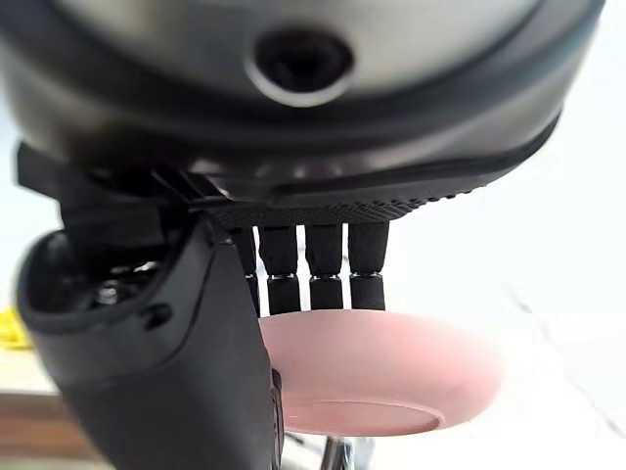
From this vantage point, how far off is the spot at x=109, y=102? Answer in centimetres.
4.5
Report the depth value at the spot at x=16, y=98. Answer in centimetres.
4.4
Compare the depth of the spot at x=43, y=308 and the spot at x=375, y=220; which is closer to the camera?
spot at x=43, y=308
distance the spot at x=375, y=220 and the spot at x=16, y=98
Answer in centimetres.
8.8
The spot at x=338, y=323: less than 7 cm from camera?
No
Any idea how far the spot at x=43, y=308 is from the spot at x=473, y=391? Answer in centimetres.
13.2
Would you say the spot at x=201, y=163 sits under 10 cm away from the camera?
Yes
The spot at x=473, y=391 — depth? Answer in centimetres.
11.3
